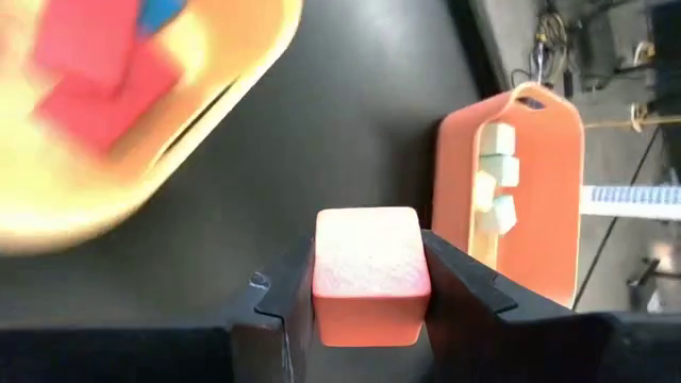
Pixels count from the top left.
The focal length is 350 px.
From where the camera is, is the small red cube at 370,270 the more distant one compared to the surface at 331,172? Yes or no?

no

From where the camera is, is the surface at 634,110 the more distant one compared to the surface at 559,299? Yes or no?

yes

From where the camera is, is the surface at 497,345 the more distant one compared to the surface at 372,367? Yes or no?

no

